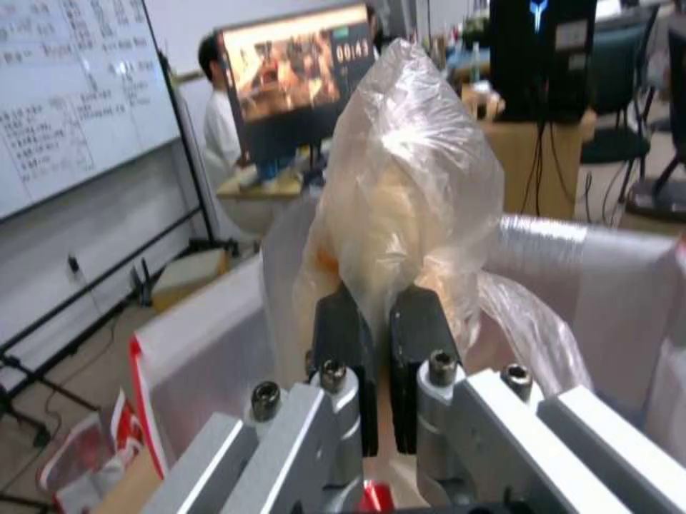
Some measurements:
> I'd like the distance from the camera to the bun bag at pixel (404, 186). (Unit: meters)
0.13 m
> camera to the point at (62, 290) distance pls
(Unit: meters)
2.14 m
> Please give distance of the bun bag at pixel (404, 186) from the point at (367, 50). (Unit: meters)
1.38 m
> The point at (136, 33) and the point at (367, 50): which one is nearer to the camera?
The point at (367, 50)
> Check which of the point at (259, 54) and the point at (194, 275) is farther from the camera.
The point at (194, 275)
